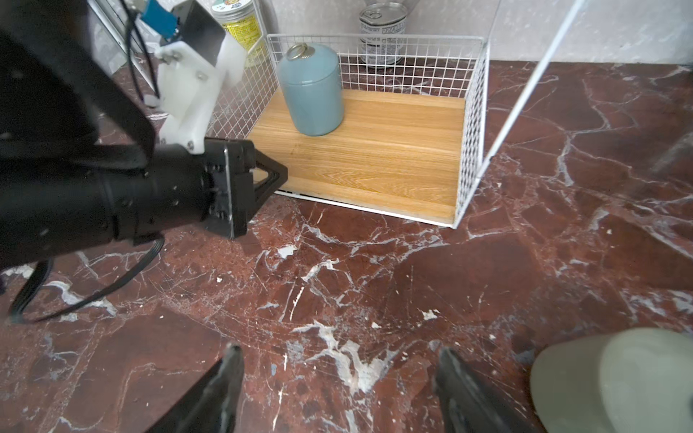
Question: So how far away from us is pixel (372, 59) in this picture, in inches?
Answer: 16.1in or so.

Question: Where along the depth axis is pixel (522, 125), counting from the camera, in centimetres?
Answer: Estimated at 31.9cm.

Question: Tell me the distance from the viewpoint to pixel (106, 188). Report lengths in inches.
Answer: About 5.2in from the camera.

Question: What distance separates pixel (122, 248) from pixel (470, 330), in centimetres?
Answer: I'd say 40.0cm.

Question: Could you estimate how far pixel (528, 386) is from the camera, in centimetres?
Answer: Looks like 19.0cm.

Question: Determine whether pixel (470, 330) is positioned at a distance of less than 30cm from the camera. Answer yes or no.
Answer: Yes.

